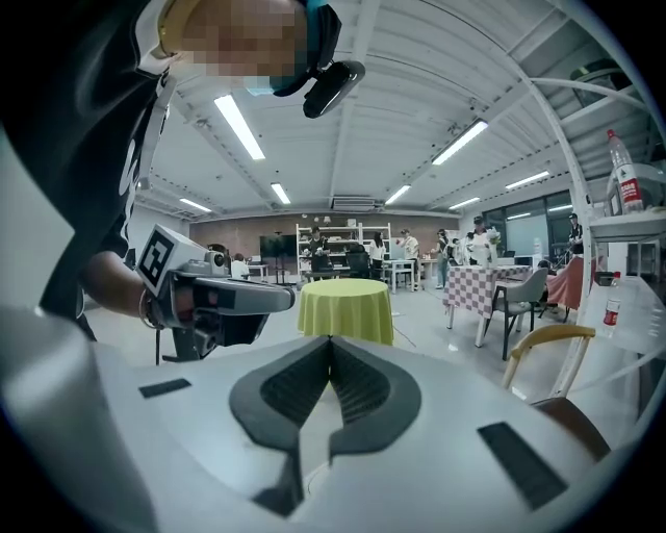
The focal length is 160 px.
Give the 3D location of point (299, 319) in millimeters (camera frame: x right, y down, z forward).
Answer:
(-225, 395, 1027)

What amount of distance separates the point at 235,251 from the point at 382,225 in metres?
4.923

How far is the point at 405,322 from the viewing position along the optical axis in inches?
76.55

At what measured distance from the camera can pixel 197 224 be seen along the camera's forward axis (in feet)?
15.764

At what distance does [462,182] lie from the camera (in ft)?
10.547

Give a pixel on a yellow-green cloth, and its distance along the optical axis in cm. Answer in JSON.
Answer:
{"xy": [346, 308], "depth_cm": 81.0}

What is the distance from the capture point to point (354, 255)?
122.22 inches

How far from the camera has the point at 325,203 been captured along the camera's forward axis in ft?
15.866

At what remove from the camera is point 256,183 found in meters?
3.505

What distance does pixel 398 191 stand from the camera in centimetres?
348.4

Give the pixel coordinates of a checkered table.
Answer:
[485, 283]

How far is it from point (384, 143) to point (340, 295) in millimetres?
2771

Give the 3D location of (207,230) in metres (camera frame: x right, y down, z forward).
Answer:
(-4.510, -1.118, 4.779)

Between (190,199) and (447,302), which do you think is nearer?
(447,302)

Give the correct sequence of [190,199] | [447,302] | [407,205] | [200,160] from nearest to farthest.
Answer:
[447,302] → [200,160] → [190,199] → [407,205]

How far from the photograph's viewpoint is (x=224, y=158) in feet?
6.954

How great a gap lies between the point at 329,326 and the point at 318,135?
271.7 cm

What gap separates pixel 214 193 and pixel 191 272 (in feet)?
16.692

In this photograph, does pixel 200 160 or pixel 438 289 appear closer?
pixel 200 160
